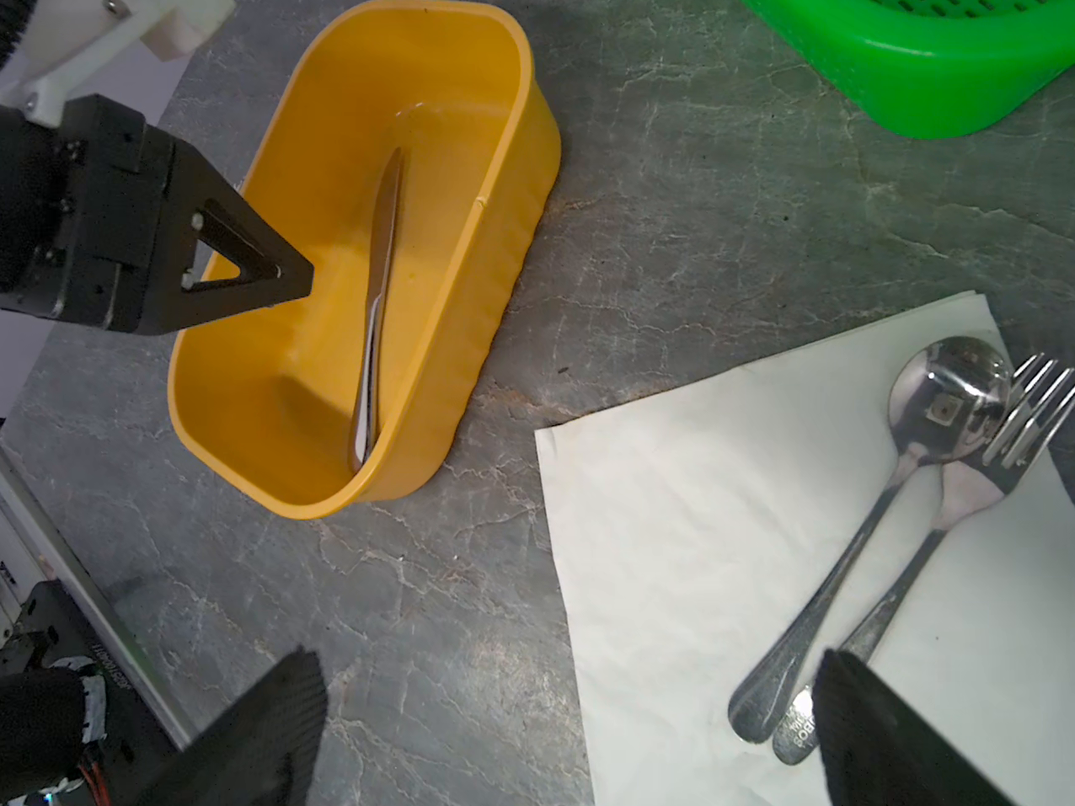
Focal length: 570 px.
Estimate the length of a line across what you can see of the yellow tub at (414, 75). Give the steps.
True size ≈ 24.2 cm
Edge pixels: (265, 506), (480, 4)
Size in the image = √((480 − 265)² + (506 − 4)²) = 546 px
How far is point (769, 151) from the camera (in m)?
0.271
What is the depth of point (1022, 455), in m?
0.204
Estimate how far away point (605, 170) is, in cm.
30.5
